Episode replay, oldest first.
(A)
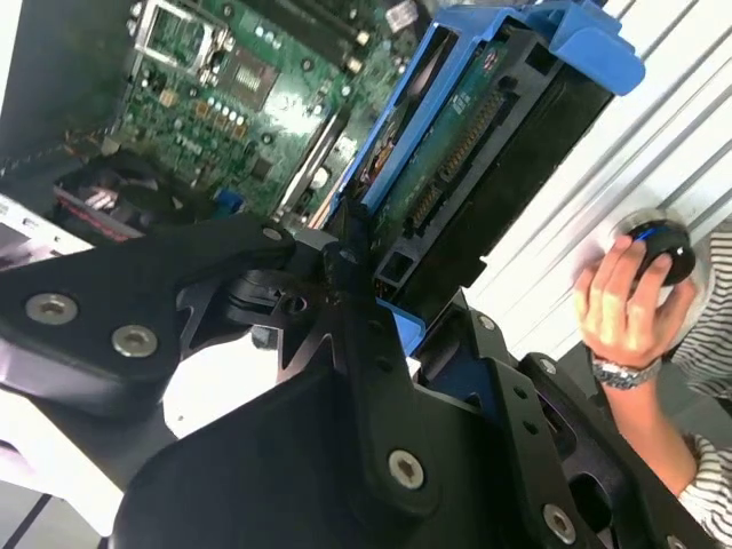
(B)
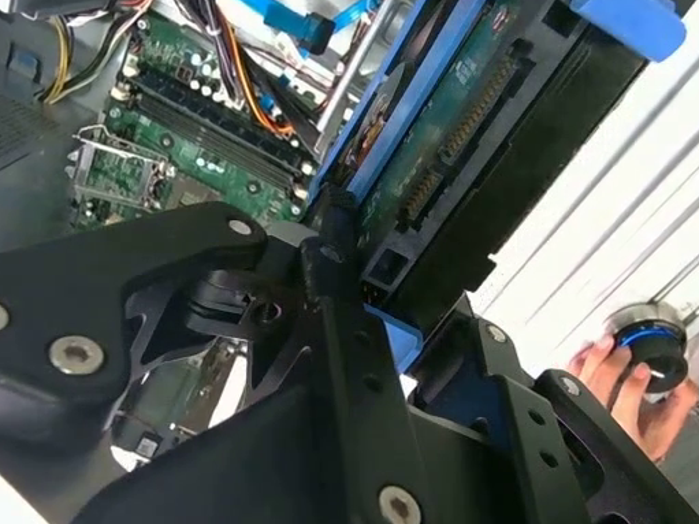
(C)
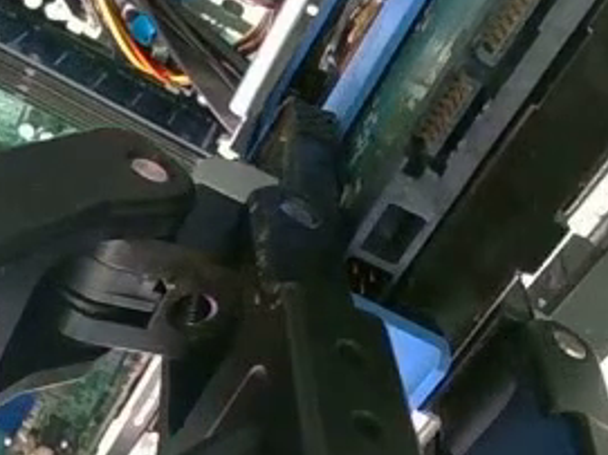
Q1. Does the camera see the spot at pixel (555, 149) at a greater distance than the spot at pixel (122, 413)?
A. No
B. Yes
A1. A

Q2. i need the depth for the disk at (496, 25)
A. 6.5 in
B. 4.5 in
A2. B

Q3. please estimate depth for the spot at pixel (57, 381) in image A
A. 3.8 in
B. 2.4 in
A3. B

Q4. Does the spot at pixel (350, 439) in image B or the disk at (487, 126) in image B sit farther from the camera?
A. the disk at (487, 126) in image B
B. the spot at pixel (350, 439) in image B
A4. A

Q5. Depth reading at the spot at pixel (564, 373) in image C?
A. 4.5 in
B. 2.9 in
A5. A

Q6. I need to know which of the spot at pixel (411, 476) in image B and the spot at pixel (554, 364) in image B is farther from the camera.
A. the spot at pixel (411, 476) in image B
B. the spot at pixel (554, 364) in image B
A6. B

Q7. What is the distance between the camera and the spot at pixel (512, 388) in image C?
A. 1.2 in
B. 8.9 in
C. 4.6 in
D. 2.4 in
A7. C

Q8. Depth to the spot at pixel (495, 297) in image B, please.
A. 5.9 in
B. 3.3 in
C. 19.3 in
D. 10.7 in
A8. C

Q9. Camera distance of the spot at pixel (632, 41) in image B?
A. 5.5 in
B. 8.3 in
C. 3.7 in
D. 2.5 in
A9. C

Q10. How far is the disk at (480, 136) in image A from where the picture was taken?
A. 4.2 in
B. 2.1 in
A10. A

